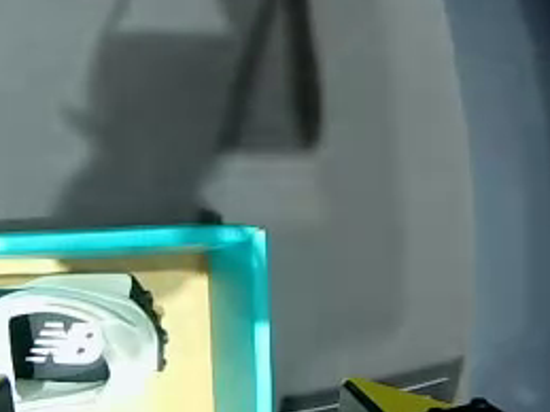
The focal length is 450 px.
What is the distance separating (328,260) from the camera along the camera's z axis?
397 mm

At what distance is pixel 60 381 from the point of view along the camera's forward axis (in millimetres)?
273

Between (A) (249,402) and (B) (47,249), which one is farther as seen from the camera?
(A) (249,402)

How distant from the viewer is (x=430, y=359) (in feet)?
1.424

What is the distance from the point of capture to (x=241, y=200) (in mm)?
374

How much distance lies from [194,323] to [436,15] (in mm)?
411

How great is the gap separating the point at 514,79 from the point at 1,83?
5.542 feet

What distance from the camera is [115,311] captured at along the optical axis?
0.838 ft

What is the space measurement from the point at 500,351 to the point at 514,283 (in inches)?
9.69

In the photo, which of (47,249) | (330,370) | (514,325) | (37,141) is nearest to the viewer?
(47,249)

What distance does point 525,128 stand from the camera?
1.494 m

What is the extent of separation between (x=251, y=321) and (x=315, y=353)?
0.172m

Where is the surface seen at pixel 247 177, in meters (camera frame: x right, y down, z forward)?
(-0.023, -0.024, 0.376)

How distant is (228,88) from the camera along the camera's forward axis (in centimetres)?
37.4

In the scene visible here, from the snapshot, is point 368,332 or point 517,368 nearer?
point 368,332

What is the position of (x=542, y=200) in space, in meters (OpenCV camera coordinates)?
(1.038, -0.030, 1.511)

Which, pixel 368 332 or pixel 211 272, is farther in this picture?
pixel 368 332

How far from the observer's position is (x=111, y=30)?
1.130 ft

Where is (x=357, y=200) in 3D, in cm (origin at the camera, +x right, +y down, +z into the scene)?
(7.6, -0.5, 40.9)

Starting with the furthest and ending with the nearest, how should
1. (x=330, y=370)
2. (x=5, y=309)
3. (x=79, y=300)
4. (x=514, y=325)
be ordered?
1. (x=514, y=325)
2. (x=330, y=370)
3. (x=79, y=300)
4. (x=5, y=309)

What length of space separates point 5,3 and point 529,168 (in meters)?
1.676

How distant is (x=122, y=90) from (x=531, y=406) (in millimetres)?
1899

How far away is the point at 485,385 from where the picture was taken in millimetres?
1407
